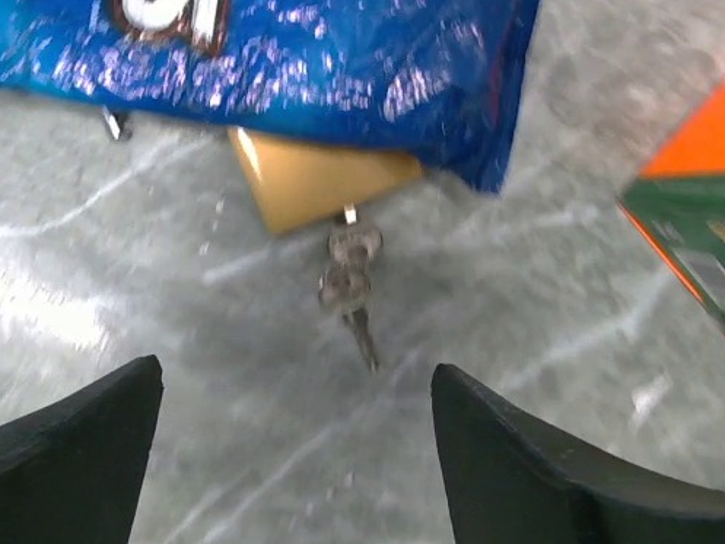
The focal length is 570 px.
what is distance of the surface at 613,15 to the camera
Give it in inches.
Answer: 8.6 in.
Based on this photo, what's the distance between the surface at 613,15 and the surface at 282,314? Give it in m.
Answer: 0.163 m.
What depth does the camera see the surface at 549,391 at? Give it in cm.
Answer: 24.5 cm.
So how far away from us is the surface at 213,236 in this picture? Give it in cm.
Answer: 20.0 cm.
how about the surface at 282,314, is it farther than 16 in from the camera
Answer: No.
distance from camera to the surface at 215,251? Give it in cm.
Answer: 20.1 cm.
